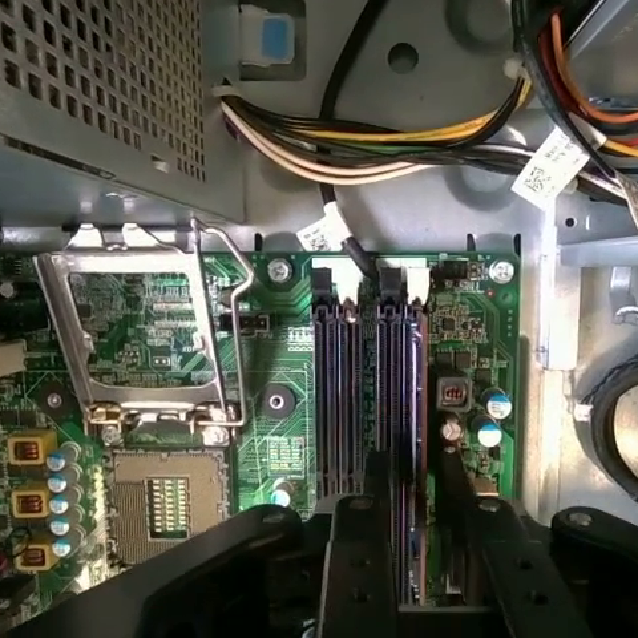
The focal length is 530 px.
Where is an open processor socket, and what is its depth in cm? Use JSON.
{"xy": [162, 497], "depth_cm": 17.7}
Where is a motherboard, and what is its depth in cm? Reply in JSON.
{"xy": [285, 359], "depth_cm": 17.3}
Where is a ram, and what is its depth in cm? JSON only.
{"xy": [415, 398], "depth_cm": 16.2}
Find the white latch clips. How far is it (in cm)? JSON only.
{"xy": [415, 281], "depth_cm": 15.5}
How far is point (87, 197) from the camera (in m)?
0.106
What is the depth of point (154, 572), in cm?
8.7
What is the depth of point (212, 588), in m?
0.090
